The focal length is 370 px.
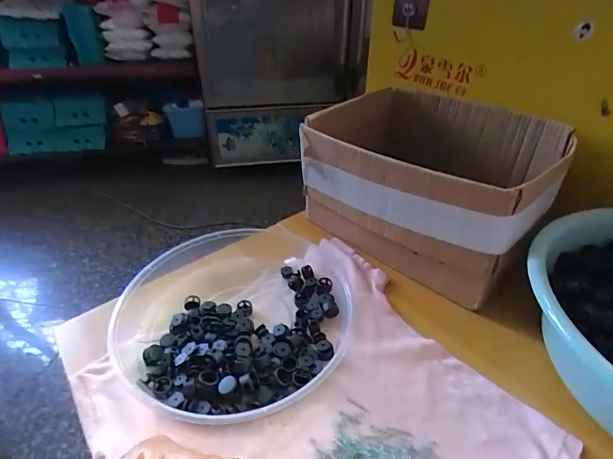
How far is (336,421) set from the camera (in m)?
0.315

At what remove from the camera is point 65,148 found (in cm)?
153.6

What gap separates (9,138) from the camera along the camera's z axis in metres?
1.490

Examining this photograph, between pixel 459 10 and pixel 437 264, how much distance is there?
0.342 metres

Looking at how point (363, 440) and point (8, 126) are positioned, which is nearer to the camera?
point (363, 440)

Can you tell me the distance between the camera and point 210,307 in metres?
0.402

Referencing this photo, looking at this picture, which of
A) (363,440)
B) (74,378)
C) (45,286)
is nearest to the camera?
(363,440)

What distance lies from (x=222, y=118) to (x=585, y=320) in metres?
1.419

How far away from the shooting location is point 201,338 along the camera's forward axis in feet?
1.210

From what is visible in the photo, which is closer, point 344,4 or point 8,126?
point 344,4

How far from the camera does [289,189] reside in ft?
5.217

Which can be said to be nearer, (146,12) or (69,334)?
(69,334)

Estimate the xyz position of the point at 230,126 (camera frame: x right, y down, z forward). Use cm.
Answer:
(-31.0, -41.9, 151.2)

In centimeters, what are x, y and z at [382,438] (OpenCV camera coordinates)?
(6.2, 17.1, 30.4)

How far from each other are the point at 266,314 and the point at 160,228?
3.574 feet

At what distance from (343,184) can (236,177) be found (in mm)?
1221

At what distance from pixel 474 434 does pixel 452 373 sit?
55 mm

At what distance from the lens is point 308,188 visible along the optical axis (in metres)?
0.515

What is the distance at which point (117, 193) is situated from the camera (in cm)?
152.1

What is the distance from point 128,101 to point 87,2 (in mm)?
361

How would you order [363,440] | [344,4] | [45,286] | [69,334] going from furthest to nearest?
[344,4] > [45,286] > [69,334] > [363,440]

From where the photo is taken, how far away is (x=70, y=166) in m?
1.521

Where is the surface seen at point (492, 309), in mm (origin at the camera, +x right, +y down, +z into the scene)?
(203, 87, 408)
